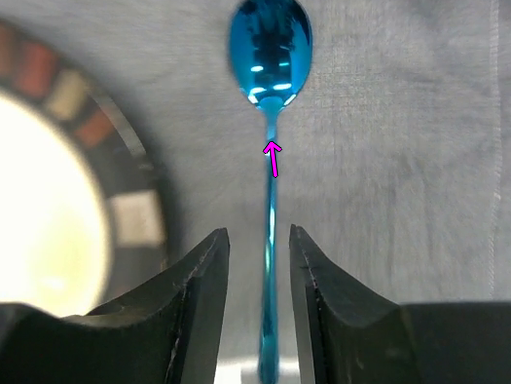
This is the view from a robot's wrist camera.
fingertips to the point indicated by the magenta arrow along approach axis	6.0 centimeters
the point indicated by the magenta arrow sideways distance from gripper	right 0.5 centimeters
